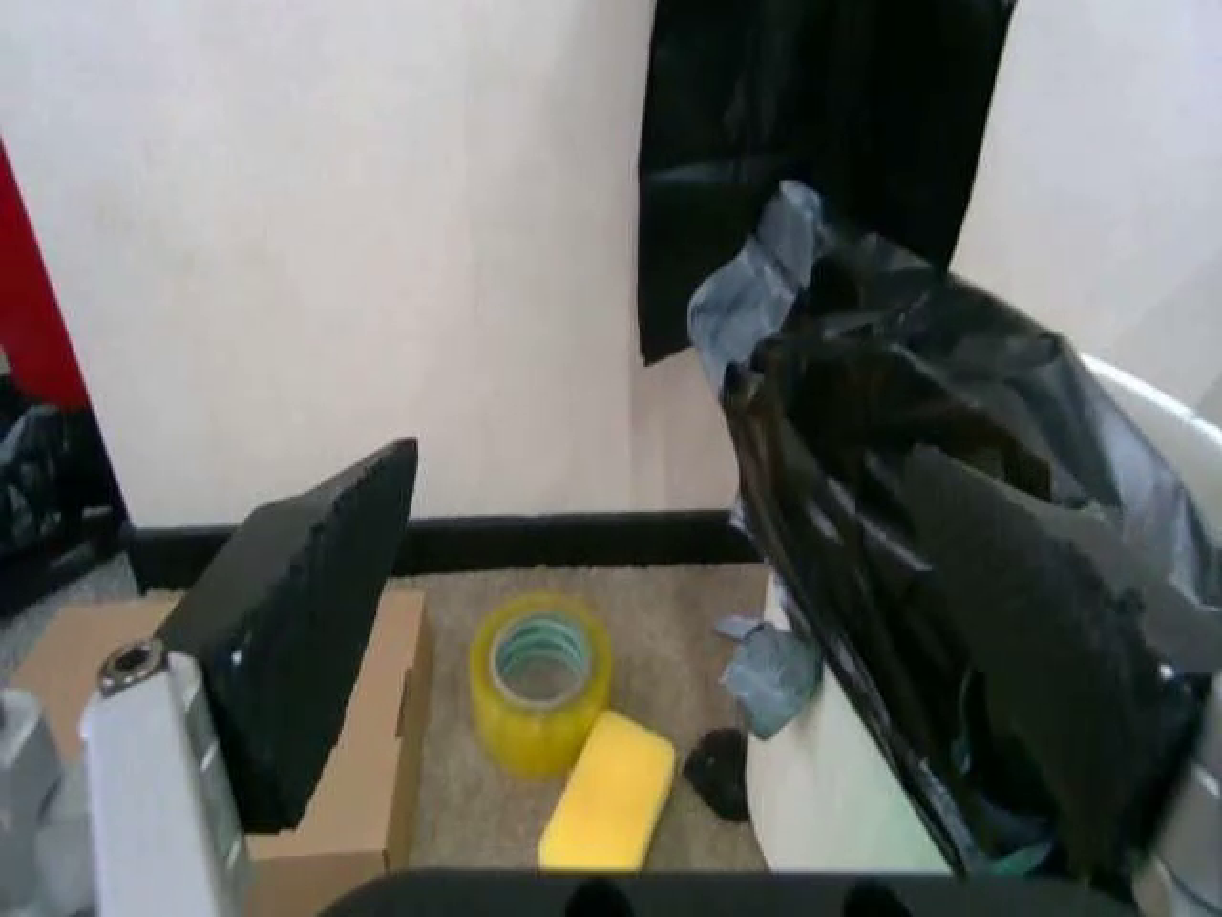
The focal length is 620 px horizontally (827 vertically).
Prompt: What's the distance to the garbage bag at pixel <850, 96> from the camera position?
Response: Looks like 47.1 cm.

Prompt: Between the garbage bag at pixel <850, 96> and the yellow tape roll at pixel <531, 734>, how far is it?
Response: roughly 44.5 cm

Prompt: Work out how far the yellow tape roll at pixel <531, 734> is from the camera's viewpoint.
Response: 48.9 cm.

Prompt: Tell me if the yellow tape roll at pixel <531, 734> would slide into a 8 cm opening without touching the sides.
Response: no

